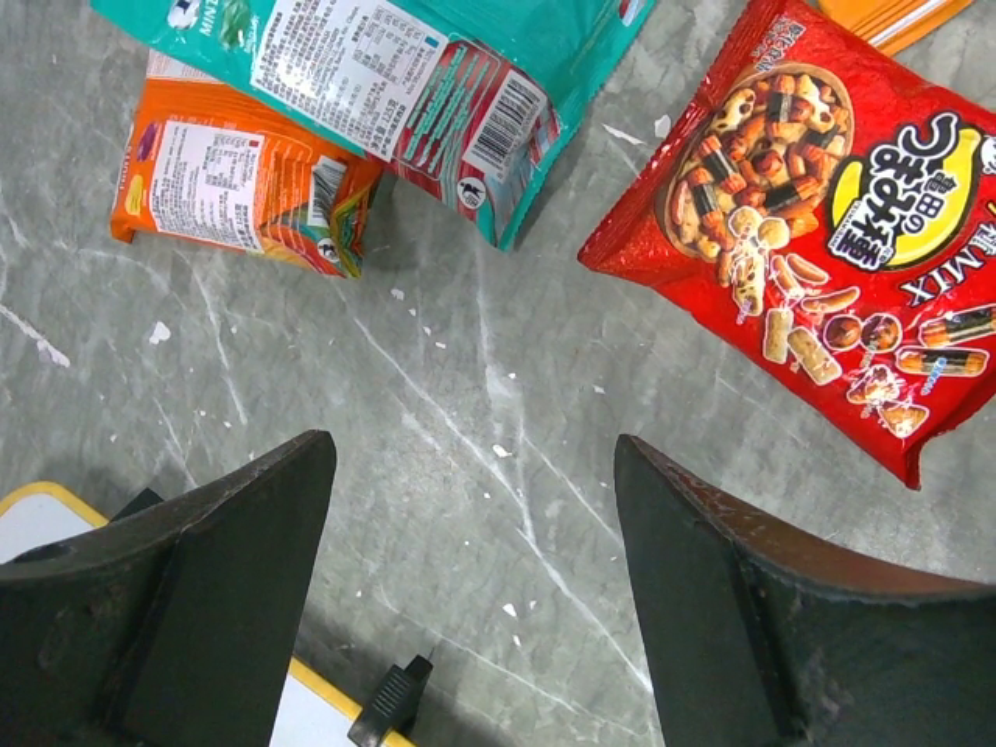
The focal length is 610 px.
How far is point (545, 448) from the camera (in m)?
0.251
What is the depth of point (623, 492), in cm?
14.2
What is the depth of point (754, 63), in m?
0.205
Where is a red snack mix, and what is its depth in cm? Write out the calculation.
Position in the image: (825, 235)
Edges: (757, 365), (945, 90)
Apparent span = √((945 - 757)² + (365 - 90)²) = 333 px
Actual span ≈ 10.4 cm
Distance = focal length × actual span / apparent span = 610 × 10.4 / 333 = 19.1 cm
